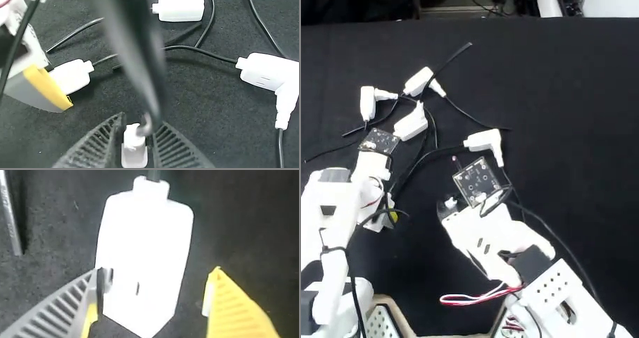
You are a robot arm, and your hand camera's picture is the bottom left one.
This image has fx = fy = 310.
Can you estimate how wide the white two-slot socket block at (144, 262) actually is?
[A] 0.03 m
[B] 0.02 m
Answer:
[A]
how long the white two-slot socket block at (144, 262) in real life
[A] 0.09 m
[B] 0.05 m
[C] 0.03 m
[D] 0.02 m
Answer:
[B]
